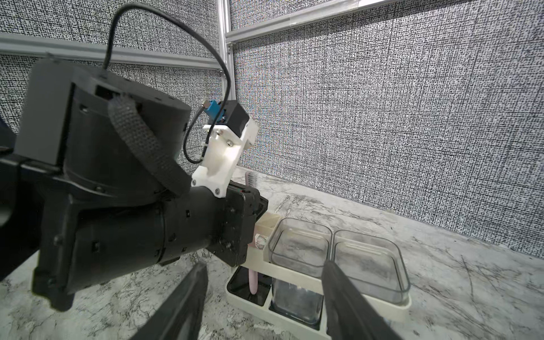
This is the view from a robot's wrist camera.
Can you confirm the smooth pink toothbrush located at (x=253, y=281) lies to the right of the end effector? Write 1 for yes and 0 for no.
0
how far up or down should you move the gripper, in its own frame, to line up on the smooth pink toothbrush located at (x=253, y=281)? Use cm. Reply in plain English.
I'd say 17.6 centimeters down.
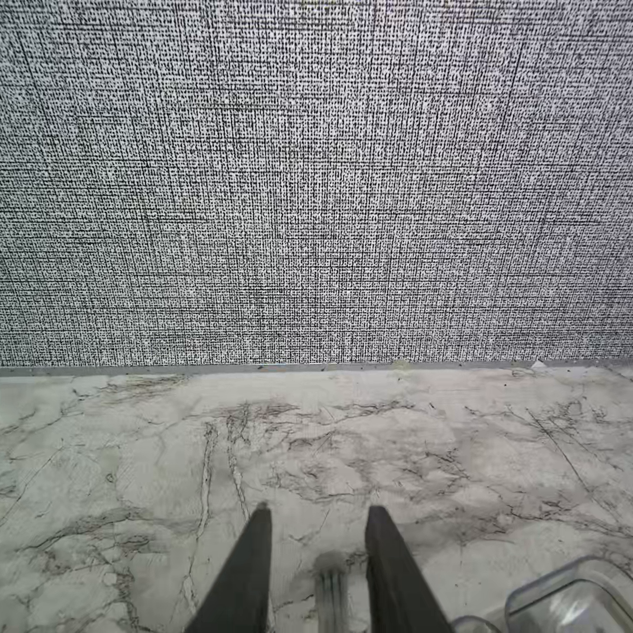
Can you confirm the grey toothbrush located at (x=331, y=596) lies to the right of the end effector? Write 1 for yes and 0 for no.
1
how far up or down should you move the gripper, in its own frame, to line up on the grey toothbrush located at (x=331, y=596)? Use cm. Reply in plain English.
I'd say 20.0 centimeters down.
